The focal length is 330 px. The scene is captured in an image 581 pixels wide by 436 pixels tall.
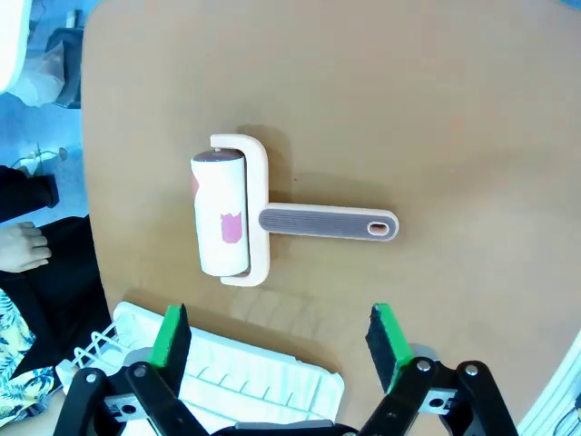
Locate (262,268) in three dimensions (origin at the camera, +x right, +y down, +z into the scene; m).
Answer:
(-0.024, 0.037, 0.275)

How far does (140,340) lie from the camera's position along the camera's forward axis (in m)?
0.40

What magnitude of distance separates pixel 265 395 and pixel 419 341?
195mm

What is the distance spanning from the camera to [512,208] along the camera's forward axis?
0.725 feet

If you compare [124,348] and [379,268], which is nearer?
[379,268]

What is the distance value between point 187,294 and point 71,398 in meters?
0.29

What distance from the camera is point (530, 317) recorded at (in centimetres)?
24.3

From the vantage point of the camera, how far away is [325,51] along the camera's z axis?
0.23 m

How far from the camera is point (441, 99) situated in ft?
0.70

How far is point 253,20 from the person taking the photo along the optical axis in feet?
0.76

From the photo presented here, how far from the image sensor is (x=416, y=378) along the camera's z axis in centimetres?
8.7

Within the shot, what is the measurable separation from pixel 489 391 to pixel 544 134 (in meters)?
0.21

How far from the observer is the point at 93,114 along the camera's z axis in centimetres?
31.5

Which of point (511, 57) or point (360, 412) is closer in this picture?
point (511, 57)

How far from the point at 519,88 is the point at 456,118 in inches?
2.32

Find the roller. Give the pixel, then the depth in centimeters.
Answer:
(231, 213), 25.0 centimeters

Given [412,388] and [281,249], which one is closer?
[412,388]

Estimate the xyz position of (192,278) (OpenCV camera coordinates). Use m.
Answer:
(-0.108, 0.059, 0.347)
